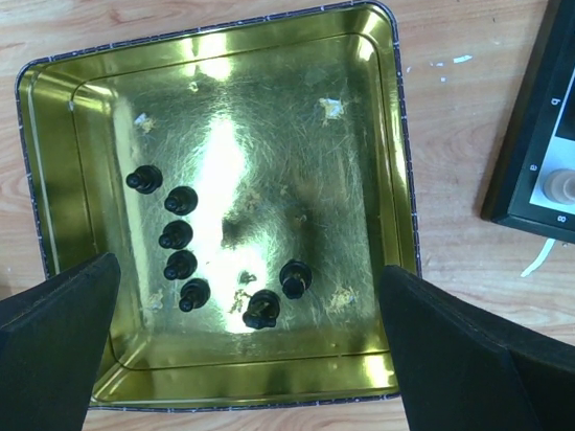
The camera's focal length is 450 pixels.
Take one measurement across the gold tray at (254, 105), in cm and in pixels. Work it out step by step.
Actual span ≈ 17.4 cm
Edges: (201, 29), (254, 405)
Span in the image = √((254 - 201)² + (405 - 29)²) = 380 px
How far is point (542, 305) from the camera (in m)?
0.233
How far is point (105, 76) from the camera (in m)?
0.244
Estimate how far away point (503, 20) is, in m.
0.222
